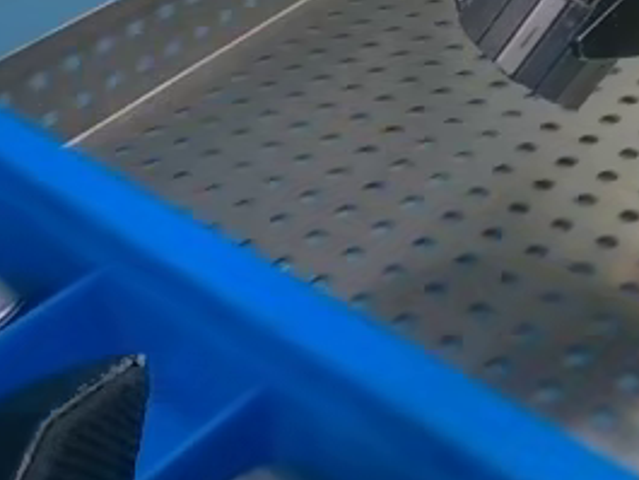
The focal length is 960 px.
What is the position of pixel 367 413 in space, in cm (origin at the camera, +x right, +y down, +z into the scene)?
(0.9, 3.1, 16.7)

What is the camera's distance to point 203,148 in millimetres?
331

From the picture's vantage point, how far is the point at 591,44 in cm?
19.3

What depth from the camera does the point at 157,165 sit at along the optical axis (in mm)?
326

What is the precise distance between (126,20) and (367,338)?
0.22 m

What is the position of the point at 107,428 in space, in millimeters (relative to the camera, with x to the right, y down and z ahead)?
(-20, 18, 90)

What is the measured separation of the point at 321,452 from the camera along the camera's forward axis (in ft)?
0.59

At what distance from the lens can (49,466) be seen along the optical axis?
0.251ft

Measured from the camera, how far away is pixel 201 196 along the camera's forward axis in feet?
1.01

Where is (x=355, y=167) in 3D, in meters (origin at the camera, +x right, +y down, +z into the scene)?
(0.012, -0.023, 0.314)

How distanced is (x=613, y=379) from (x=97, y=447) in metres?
0.17

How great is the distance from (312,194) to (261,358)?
5.03 inches

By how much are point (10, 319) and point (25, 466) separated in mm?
167

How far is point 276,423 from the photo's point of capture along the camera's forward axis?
188 mm

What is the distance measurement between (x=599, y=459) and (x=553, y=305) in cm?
11.0

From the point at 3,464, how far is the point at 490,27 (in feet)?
0.56

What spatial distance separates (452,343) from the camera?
9.74 inches

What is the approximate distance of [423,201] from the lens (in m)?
0.30
